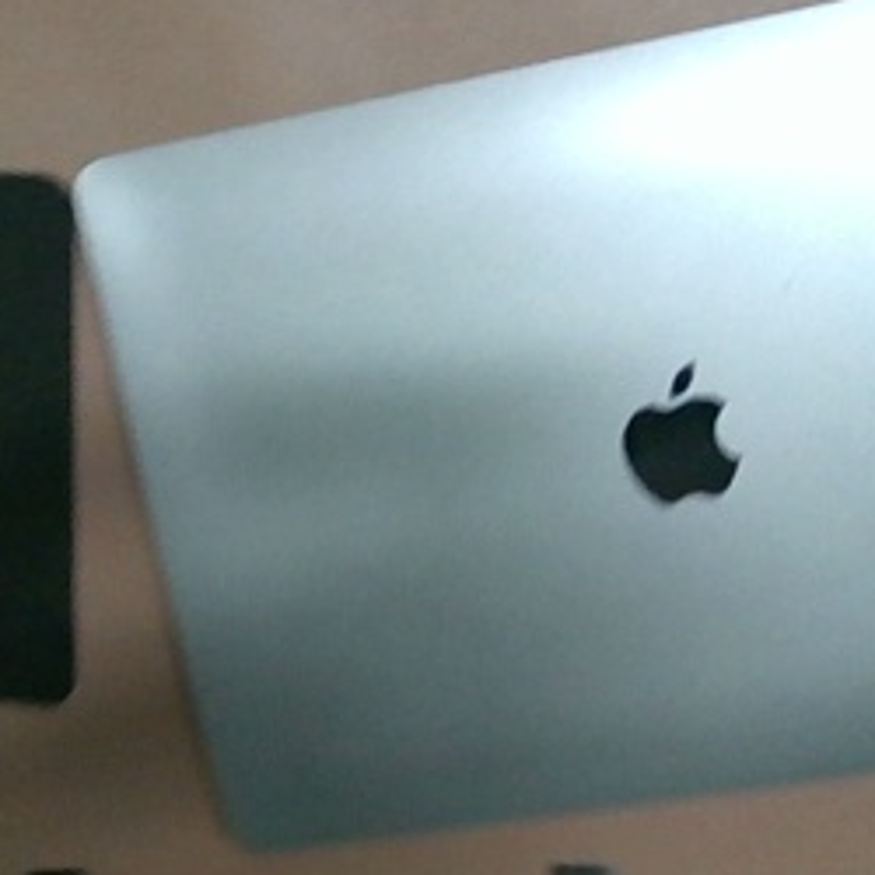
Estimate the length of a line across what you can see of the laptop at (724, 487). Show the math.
Actual size ≈ 21.0 cm
Edge pixels: (633, 48), (785, 781)
Apparent size = √((785 - 633)² + (781 - 48)²) = 749 px
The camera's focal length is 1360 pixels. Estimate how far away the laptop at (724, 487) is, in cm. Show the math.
Distance from the camera = focal length · actual size / apparent size = 1360 · 21.0 / 749 = 38.1 cm
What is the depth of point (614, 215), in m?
0.367
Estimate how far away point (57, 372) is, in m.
0.399
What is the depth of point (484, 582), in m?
0.387
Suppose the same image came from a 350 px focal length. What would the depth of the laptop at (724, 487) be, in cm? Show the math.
Distance from the camera = focal length · actual size / apparent size = 350 · 21.0 / 749 = 9.8 cm
